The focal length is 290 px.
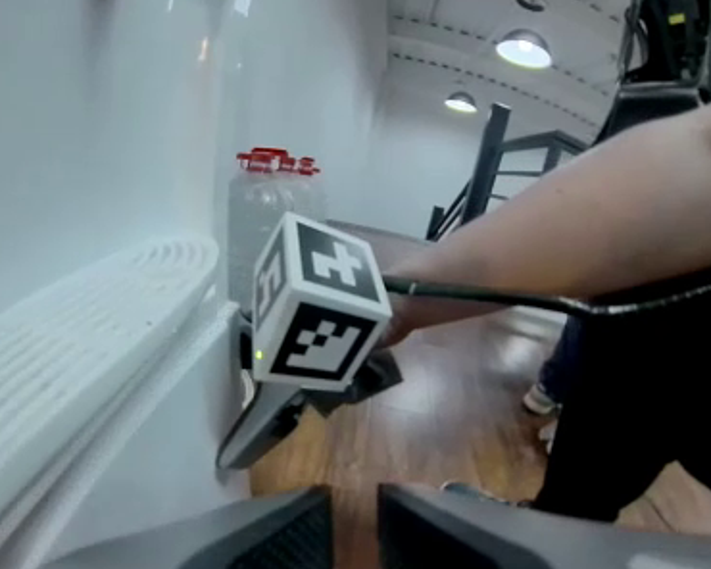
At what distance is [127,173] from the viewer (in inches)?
4.72

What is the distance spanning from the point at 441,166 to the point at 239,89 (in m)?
4.26

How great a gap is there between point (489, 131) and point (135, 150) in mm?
2372

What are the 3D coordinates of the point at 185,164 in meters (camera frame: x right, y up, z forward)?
(-0.097, 0.074, 0.152)

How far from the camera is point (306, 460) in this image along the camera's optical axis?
0.45 m

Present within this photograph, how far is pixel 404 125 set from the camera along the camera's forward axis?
4368 mm

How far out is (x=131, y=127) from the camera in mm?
115

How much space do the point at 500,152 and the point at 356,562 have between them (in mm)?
2321

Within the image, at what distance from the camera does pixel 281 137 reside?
1246 millimetres

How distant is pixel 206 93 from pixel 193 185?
0.06 metres

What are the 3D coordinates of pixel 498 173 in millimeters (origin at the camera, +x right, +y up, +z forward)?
(1016, 812, 1985)

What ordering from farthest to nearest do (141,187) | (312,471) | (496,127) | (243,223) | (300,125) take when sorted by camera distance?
(496,127), (300,125), (243,223), (312,471), (141,187)

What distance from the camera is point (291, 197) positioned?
0.85 metres

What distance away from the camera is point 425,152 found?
4.48 m

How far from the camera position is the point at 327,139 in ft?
6.39

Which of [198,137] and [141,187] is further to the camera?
[198,137]

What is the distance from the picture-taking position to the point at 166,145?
139mm

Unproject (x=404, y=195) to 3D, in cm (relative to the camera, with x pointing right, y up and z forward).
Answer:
(77.6, 142.5, 462.5)

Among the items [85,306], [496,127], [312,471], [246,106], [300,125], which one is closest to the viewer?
[85,306]

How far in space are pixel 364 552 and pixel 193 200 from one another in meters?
0.50

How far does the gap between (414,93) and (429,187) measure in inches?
58.76

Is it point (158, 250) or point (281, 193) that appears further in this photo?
point (281, 193)

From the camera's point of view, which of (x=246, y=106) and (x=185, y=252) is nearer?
(x=185, y=252)
